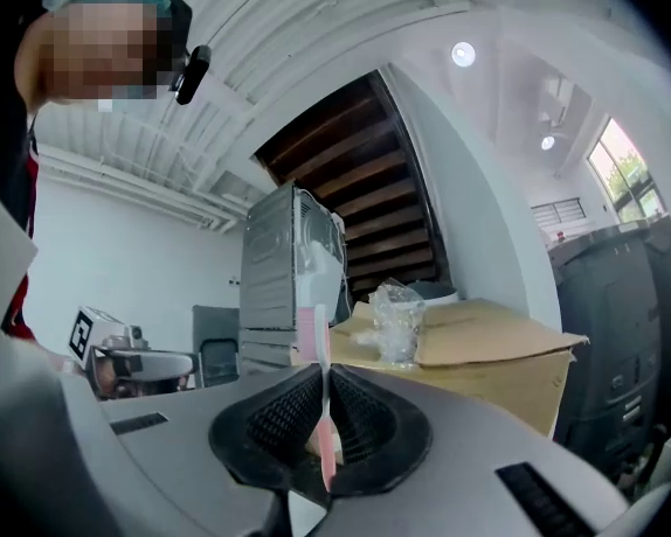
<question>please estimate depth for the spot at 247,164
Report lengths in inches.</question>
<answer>57.8 in</answer>
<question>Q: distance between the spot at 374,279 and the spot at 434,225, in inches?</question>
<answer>39.9 in</answer>
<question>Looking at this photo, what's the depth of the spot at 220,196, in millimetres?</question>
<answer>1790 mm</answer>
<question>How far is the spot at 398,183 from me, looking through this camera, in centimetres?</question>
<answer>154.0 cm</answer>
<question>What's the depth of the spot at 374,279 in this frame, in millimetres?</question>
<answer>2348 mm</answer>
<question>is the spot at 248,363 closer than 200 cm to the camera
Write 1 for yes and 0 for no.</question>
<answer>1</answer>
